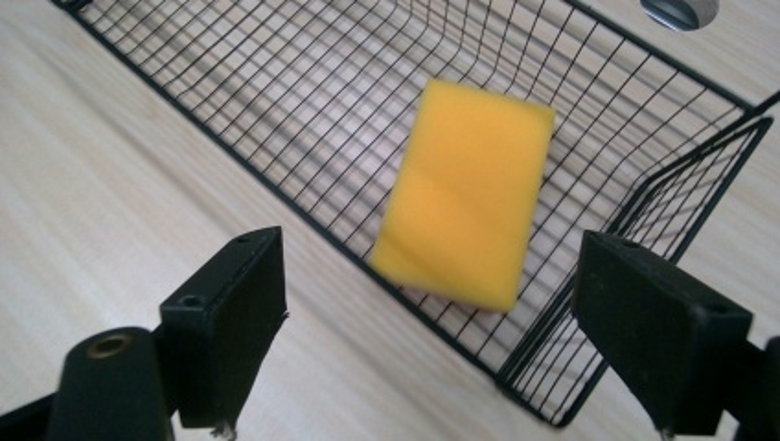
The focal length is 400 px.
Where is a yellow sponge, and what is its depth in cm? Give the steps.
Location: (470, 201)
Endpoints: (438, 294), (492, 91)
Span in the image = √((492 − 438)² + (294 − 91)²) = 210 px
Real span ≈ 10.0 cm
Depth = focal length × real span ÷ span in the image = 400 × 10.0 ÷ 210 = 19.0 cm
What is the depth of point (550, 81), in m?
0.243
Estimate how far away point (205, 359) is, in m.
0.064
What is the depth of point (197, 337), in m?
0.063
